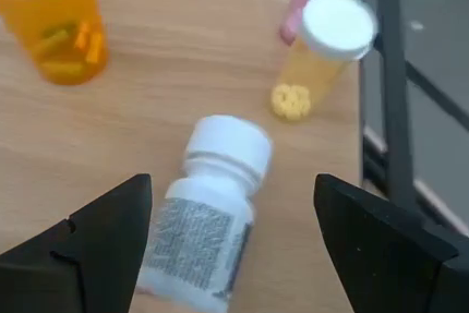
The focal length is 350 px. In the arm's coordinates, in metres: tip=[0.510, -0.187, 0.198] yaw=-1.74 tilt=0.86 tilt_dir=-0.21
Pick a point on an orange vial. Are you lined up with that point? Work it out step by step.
Orange vial: pixel (333, 41)
Going straight down, the gripper lands at: (236, 188)
Gap right in the picture: about 0.034 m
Gap up in the picture: about 0.047 m
Picture right, in the arm's axes = (cos(yaw), sin(yaw)) = (cos(-1.74), sin(-1.74)) = (-0.168, -0.986)
Picture up, in the arm's axes = (-sin(yaw), cos(yaw)) = (0.986, -0.168)
Move = gap right * picture right + gap up * picture up = 0.034 * (-0.168, -0.986) + 0.047 * (0.986, -0.168) = (0.041, -0.041) m
Target = tip + move = (0.510, -0.187) + (0.041, -0.041) = (0.551, -0.228) m
Length of the move = sqrt(0.041^2 + (-0.041)^2) = 0.058 m
Lined up (within 0.02 m)? 0.058 >= 0.02, so no
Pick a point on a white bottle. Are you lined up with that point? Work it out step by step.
White bottle: pixel (204, 218)
Going straight down, the gripper lands at: (236, 188)
Gap right in the picture: about -0.010 m
Gap up in the picture: about -0.011 m
Picture right, in the arm's axes = (cos(yaw), sin(yaw)) = (cos(-1.74), sin(-1.74)) = (-0.168, -0.986)
Picture up, in the arm's axes = (-sin(yaw), cos(yaw)) = (0.986, -0.168)
Move = gap right * picture right + gap up * picture up = -0.010 * (-0.168, -0.986) + (-0.011) * (0.986, -0.168) = (-0.009, 0.012) m
Target = tip + move = (0.510, -0.187) + (-0.009, 0.012) = (0.501, -0.175) m
Length of the move = sqrt((-0.009)^2 + 0.012^2) = 0.015 m
Lined up (within 0.02 m)? 0.015 < 0.02, so yes
